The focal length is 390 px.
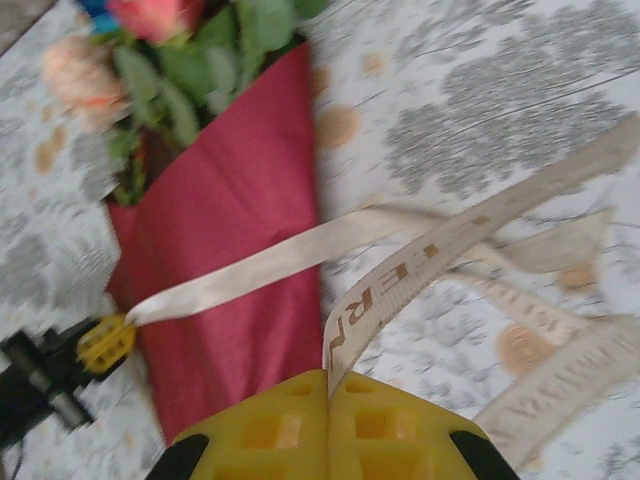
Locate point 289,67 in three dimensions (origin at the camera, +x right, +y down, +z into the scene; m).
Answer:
(-0.024, -0.121, 0.274)

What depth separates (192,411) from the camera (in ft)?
1.164

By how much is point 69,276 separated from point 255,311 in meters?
0.317

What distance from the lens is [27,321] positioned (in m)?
0.534

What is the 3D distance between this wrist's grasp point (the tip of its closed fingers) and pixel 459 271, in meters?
0.191

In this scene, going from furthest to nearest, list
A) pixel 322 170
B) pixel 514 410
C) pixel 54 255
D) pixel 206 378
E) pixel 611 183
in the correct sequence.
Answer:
pixel 54 255
pixel 206 378
pixel 322 170
pixel 514 410
pixel 611 183

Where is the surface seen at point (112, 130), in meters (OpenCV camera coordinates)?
(-0.210, -0.109, 0.386)

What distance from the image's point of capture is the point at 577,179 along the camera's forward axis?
0.225m

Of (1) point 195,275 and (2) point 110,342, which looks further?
(2) point 110,342

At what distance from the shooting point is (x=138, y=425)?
1.429ft

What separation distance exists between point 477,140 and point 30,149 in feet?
1.760

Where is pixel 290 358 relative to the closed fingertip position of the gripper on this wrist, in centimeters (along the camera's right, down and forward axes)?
(-2.6, 5.5, 20.4)

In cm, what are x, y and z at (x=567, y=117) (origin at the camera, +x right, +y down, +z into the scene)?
(14.3, -7.1, 22.5)

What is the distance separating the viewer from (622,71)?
0.212m

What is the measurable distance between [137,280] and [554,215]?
349 mm

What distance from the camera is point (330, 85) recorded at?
11.57 inches

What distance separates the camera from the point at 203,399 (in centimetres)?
34.7

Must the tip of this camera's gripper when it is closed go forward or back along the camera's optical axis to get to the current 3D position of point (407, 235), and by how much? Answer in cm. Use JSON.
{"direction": "forward", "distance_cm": 18.1}

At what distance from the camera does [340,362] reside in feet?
0.286

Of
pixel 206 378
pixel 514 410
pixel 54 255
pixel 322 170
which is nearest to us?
pixel 514 410

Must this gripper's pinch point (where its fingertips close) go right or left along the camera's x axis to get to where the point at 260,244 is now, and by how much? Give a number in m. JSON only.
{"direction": "left", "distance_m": 0.048}

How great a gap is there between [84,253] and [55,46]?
222 mm

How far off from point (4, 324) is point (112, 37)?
463 mm

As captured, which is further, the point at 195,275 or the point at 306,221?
the point at 195,275

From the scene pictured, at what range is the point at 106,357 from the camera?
36.4cm

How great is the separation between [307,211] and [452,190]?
0.101 metres

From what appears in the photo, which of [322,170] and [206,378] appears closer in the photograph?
[322,170]
